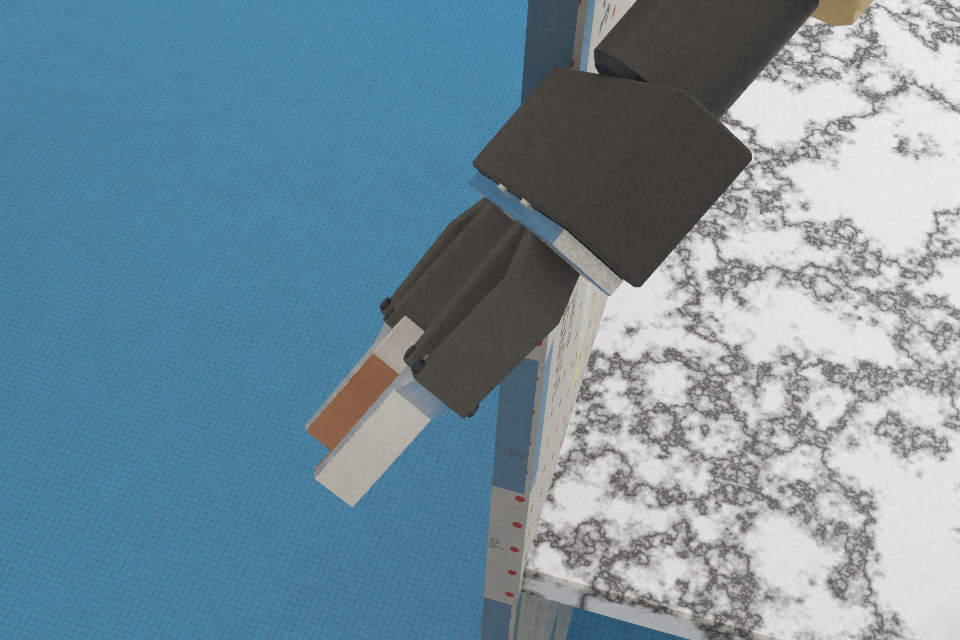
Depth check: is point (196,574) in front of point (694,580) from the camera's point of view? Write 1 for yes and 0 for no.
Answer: 0
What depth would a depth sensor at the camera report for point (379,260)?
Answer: 209.0cm
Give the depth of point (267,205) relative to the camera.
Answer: 215.3cm
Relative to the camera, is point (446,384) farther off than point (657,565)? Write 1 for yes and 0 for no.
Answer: 0
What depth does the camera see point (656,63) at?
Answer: 38.6cm
